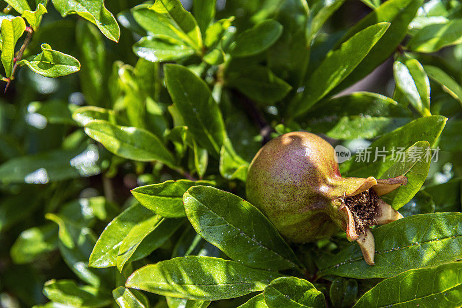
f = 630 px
<question>Need the glossy green leaf @ 200,278's length. No need to be exact.</question>
<answer>63 millimeters</answer>
<question>Could a parallel gripper set to 22 millimeters close around the unripe green pomegranate @ 317,192? (Y/N)</question>
<answer>N</answer>
<question>Tell me the width of the glossy green leaf @ 200,278 in the real world. No need to be exact.</question>
<answer>18 millimeters</answer>
<question>Please tell me how long the unripe green pomegranate @ 317,192 is. No need to be exact.</question>
<answer>64 millimeters</answer>
